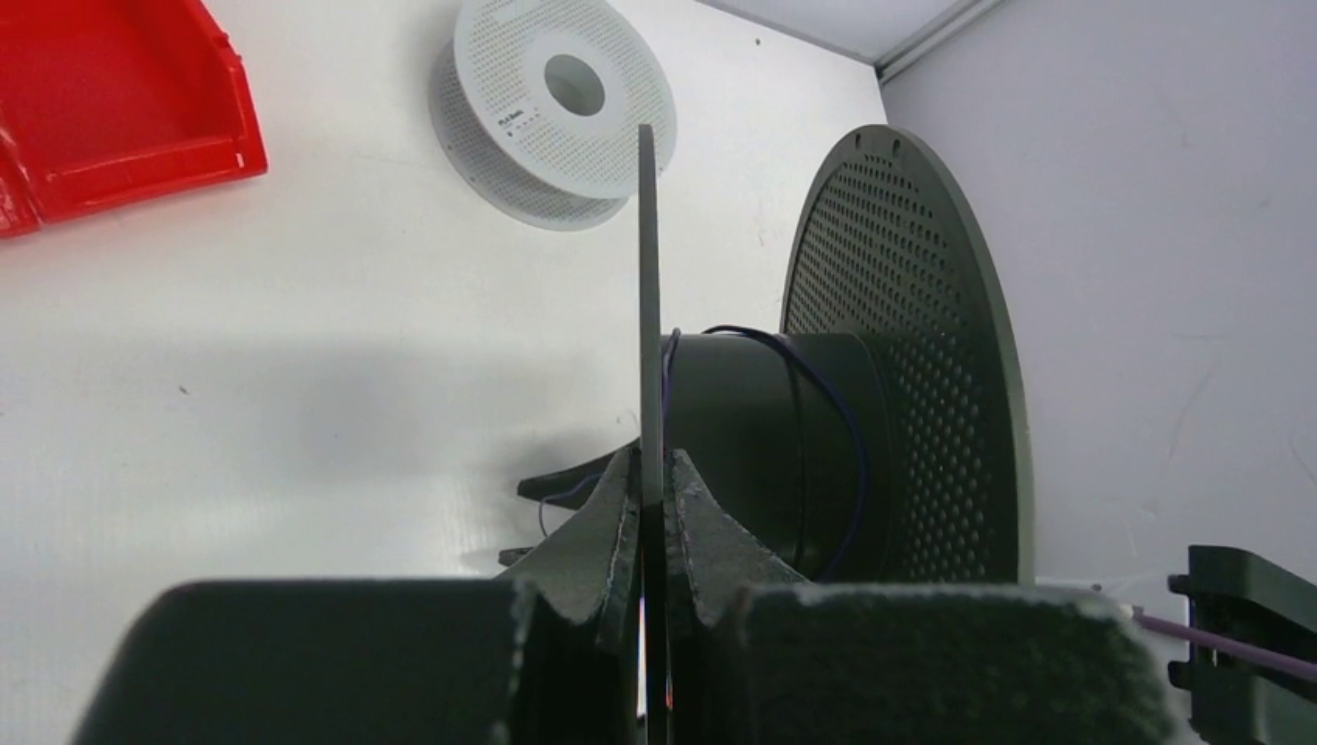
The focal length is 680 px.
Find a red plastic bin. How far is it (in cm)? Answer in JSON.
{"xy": [129, 128], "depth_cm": 41.7}
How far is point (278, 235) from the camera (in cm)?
45.5
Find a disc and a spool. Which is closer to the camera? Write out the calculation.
Disc: at (971, 505), depth ≈ 13.3 cm
Spool: at (545, 84), depth ≈ 55.9 cm
Compare the depths: 13.3 < 55.9
Closer: disc
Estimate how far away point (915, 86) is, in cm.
92.7
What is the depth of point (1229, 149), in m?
0.660
